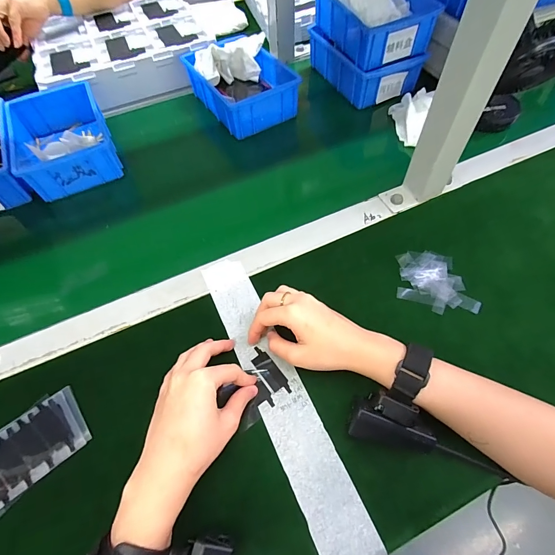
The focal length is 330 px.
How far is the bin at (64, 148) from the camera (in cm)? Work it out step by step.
Opposite edges: (40, 91), (75, 194)
Real size ≈ 17.0 cm
Size in pixels = √((75 − 40)² + (194 − 91)²) = 109 px
Depth = focal length × real size ÷ size in pixels = 330 × 17.0 ÷ 109 = 51.5 cm
